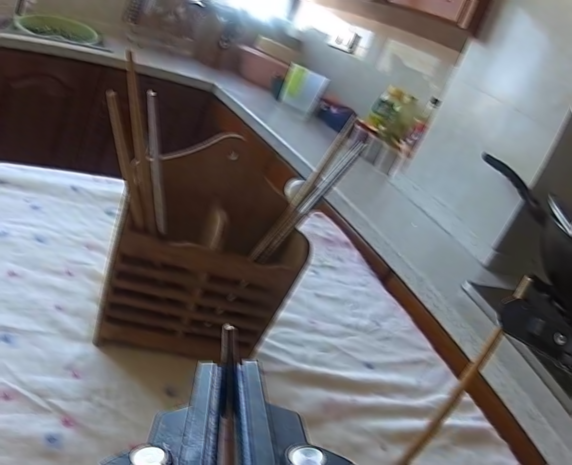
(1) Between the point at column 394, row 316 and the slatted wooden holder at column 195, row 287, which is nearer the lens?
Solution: It looks like the slatted wooden holder at column 195, row 287 is nearer.
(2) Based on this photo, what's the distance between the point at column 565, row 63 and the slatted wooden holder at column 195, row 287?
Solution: Looks like 909 mm.
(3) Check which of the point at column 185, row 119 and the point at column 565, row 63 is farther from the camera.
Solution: Looks like the point at column 185, row 119.
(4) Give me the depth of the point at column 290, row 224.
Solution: 366 mm or so.
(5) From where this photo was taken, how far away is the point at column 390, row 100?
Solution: I'd estimate 1398 mm.
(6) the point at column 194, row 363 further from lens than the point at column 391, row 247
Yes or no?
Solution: No.
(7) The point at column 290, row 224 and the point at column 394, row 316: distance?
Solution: 320 mm or so.
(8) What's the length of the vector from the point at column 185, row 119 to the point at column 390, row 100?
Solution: Straight line: 682 mm.
